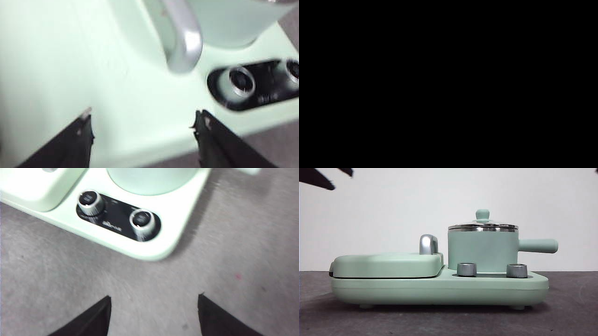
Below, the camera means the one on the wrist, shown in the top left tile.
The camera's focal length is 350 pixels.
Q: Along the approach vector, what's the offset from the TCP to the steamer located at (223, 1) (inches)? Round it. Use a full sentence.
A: Along the tool axis, the steamer located at (223, 1) sits beyond the tool tip by 8 inches.
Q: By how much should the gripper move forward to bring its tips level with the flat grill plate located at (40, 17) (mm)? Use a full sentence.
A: The approach-axis offset between the TCP and the flat grill plate located at (40, 17) is 156 millimeters.
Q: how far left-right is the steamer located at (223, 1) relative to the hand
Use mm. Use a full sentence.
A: For the fingers to line up with the steamer located at (223, 1), the hand should shift 73 millimeters right.
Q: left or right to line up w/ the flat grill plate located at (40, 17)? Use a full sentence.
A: Measured against the claw, the flat grill plate located at (40, 17) lies left.
